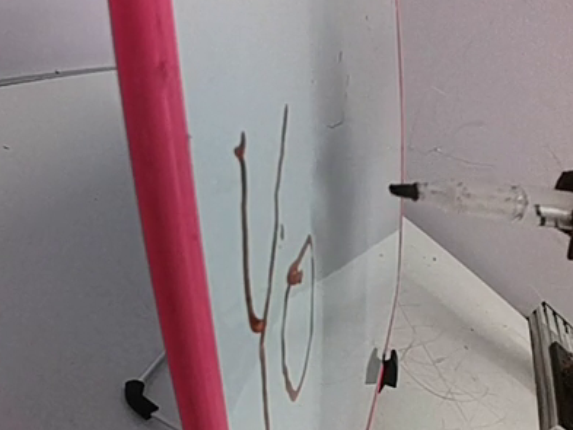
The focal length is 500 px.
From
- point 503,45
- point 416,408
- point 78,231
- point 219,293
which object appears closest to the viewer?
point 219,293

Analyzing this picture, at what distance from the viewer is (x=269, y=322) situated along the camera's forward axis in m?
0.104

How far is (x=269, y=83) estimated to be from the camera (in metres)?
0.100

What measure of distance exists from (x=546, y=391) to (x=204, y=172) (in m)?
0.634

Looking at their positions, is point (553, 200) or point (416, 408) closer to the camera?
point (553, 200)

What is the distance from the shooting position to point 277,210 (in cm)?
10.7

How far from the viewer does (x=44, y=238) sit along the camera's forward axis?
1.086 feet

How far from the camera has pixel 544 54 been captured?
64.1 cm

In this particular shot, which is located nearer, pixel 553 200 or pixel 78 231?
pixel 553 200

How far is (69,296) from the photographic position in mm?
304

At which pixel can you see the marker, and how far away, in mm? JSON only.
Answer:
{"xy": [480, 201], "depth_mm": 120}

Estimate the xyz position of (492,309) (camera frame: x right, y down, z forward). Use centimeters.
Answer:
(29.9, 13.2, 66.8)

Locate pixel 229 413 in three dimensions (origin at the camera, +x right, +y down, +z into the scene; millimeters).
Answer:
(-9, 34, 79)

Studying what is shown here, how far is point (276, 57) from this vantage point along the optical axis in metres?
0.104

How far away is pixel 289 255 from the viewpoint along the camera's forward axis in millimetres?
118

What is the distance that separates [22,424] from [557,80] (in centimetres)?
75.4

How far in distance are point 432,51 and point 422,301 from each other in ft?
1.234

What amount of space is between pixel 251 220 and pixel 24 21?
51.3 centimetres

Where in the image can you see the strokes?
(295, 277)
